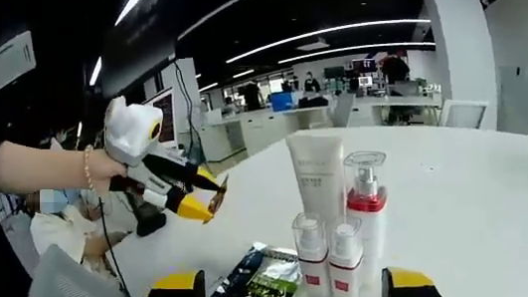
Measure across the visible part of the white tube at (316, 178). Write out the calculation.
Real size ≈ 5.0 cm
Endpoints: (298, 180), (343, 177)
Size in pixels = √((343 − 298)² + (180 − 177)²) = 45 px
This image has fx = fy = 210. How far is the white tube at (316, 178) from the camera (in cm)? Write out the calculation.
Distance from the camera = focal length × real size / size in pixels = 210 × 5.0 / 45 = 23.3 cm
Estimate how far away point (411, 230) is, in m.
0.31
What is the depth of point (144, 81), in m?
0.57
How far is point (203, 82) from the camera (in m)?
5.02
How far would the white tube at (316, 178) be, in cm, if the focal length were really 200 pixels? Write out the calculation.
Distance from the camera = focal length × real size / size in pixels = 200 × 5.0 / 45 = 22.2 cm
